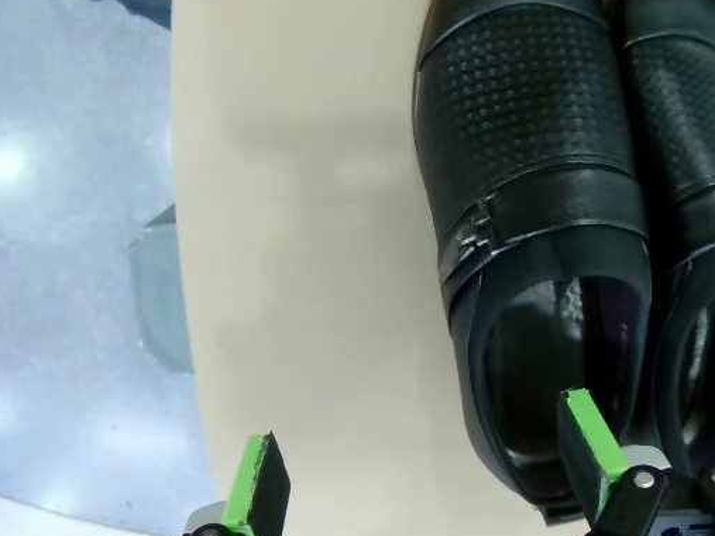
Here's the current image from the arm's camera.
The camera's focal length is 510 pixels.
Operator: what depth is the surface at 690,315 at
[1] 35 cm
[2] 4 cm
[3] 8 cm
[4] 16 cm
Robot: 4
Operator: the depth at the shoes at pixel 535,196?
[1] 17 cm
[2] 3 cm
[3] 5 cm
[4] 9 cm
Robot: 1
Operator: So how far away from us is the surface at 408,401 in this picture?
[1] 3 cm
[2] 28 cm
[3] 7 cm
[4] 14 cm
Robot: 2
Operator: Find the distance between the surface at 459,191 and the camera.
[1] 5 cm
[2] 20 cm
[3] 10 cm
[4] 40 cm
Robot: 2
Operator: The surface at 442,48 and the surface at 334,284: which of them is farther from the lens?
[1] the surface at 334,284
[2] the surface at 442,48
Robot: 1
Operator: In terms of depth, which comes first from the camera: the surface at 387,216 or the surface at 138,398?
[1] the surface at 138,398
[2] the surface at 387,216
Robot: 2
Operator: Give me the direct distance from the shoes at pixel 535,196 to the surface at 334,284.
[1] 19 cm
[2] 13 cm
Robot: 2
Operator: How far are the surface at 408,401 and the surface at 387,216 from each other?
[1] 10 cm
[2] 17 cm
Robot: 1
